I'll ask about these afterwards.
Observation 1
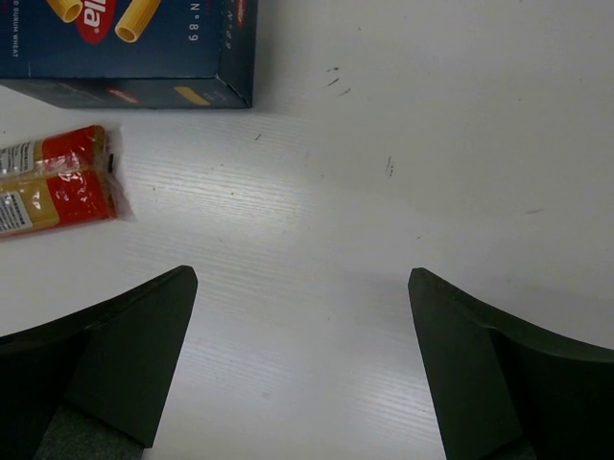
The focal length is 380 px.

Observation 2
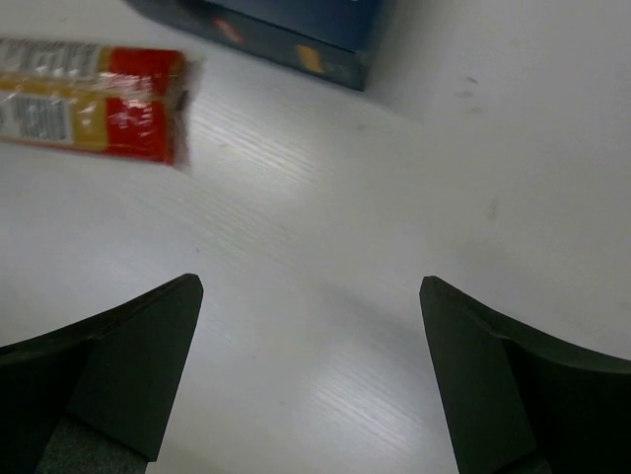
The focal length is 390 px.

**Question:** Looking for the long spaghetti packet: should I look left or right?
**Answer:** Left

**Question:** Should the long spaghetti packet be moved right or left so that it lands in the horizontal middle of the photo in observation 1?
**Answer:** Right

